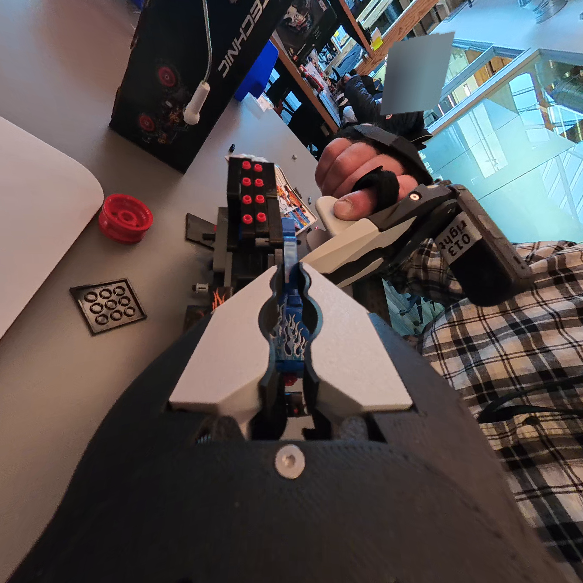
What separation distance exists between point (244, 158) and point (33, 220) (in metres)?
0.135

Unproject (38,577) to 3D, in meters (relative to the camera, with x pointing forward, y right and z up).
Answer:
(0.039, -0.040, -0.045)

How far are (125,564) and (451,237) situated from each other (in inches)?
10.56

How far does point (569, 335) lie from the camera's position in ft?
0.932

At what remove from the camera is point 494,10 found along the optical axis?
3.686 metres

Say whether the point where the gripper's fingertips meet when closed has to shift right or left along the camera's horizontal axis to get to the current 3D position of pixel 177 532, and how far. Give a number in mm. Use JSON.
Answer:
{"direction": "left", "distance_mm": 19}

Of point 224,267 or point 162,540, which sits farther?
point 224,267

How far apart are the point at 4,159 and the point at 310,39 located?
1.626 meters

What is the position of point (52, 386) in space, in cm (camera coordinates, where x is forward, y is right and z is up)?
(12.6, -12.3, -4.9)

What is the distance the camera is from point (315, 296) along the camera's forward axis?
104 millimetres

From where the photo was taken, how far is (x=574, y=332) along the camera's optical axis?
0.929 feet

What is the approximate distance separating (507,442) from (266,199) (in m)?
0.363

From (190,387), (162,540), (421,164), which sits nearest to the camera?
(162,540)

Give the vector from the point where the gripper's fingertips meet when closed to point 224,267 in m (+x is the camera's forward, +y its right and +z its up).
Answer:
(0.003, -0.042, -0.001)

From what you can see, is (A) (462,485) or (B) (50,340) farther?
(B) (50,340)

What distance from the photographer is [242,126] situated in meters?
0.415

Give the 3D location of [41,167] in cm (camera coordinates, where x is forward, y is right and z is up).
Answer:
(16.4, -16.8, 8.3)

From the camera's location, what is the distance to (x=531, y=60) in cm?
295.8

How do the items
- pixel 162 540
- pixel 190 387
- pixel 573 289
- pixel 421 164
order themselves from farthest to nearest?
pixel 573 289 > pixel 421 164 > pixel 190 387 > pixel 162 540

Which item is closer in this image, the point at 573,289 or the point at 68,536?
the point at 68,536

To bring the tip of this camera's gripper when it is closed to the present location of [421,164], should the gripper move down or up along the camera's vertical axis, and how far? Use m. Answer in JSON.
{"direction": "up", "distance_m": 0.087}

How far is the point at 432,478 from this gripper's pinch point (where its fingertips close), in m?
0.120

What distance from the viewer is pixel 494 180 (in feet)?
10.441

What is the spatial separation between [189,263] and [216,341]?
0.158m

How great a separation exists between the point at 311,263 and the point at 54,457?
166 mm

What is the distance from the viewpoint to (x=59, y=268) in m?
0.150

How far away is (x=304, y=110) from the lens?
1.580m
